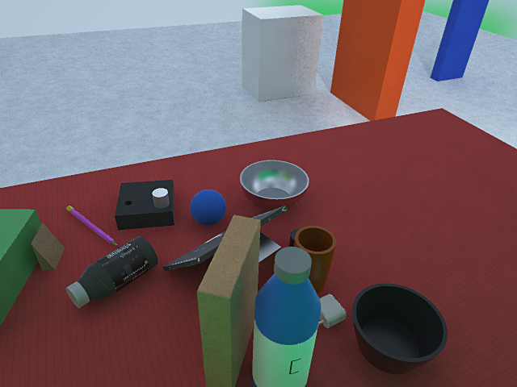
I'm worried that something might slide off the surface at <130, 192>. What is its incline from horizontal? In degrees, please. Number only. 0
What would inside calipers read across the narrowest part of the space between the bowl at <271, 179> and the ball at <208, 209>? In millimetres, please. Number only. 36
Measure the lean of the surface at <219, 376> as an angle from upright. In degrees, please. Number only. 0
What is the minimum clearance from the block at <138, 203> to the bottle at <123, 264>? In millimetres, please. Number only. 59
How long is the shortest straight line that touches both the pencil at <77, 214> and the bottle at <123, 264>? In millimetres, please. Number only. 35
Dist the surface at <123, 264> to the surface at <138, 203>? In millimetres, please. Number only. 145
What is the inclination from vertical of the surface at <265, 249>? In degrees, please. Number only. 90
